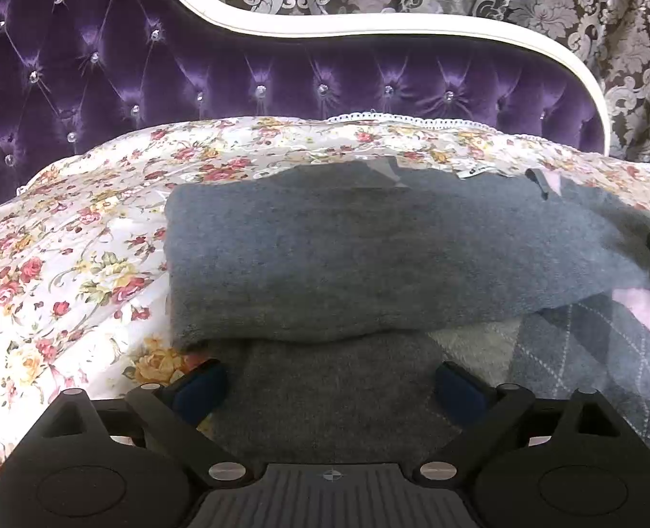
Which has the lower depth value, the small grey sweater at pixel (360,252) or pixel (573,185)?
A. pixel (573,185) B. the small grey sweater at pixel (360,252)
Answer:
B
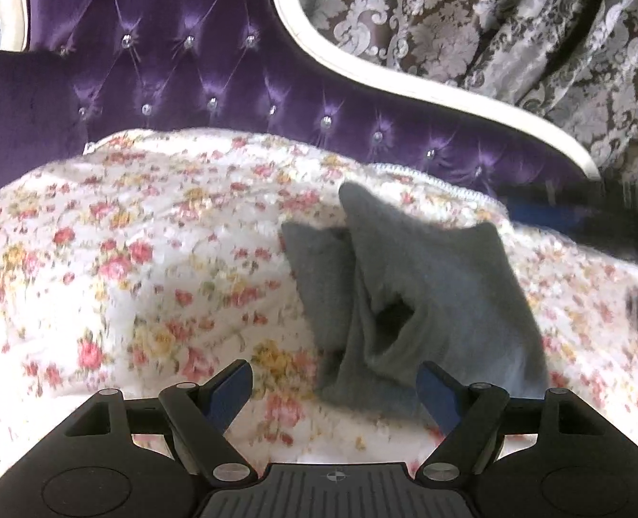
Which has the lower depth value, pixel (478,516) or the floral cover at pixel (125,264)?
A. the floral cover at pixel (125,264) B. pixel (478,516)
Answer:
B
